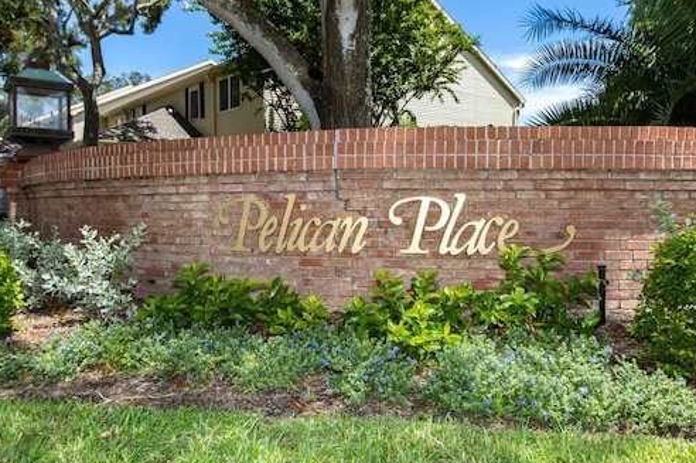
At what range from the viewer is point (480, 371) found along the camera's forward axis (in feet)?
12.4

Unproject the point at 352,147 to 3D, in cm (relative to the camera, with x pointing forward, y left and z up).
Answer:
(524, -5, 75)

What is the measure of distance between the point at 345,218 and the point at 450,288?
43.8 inches

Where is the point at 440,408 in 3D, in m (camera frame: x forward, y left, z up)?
(3.73, -0.59, -1.12)

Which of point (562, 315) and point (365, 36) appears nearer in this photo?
point (562, 315)

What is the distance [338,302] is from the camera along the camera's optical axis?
5357mm

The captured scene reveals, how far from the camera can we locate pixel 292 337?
15.7 feet

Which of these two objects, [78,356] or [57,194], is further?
[57,194]

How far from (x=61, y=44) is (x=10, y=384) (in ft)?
51.4

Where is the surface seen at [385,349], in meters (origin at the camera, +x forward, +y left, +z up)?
(4.34, -0.28, -0.86)

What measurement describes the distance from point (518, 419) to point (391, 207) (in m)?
2.27

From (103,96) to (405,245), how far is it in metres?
24.6

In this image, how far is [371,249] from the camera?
529 cm

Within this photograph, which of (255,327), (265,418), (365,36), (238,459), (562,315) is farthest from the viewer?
(365,36)

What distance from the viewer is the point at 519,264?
514cm

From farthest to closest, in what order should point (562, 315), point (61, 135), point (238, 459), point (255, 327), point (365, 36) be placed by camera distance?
point (61, 135) > point (365, 36) > point (255, 327) > point (562, 315) > point (238, 459)

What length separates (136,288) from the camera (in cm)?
631

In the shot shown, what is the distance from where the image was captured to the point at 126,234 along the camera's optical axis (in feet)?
20.9

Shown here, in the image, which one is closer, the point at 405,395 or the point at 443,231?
the point at 405,395

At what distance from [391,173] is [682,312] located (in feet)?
8.30

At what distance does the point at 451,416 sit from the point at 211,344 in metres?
1.99

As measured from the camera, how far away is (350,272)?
533 centimetres

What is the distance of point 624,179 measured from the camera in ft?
16.4
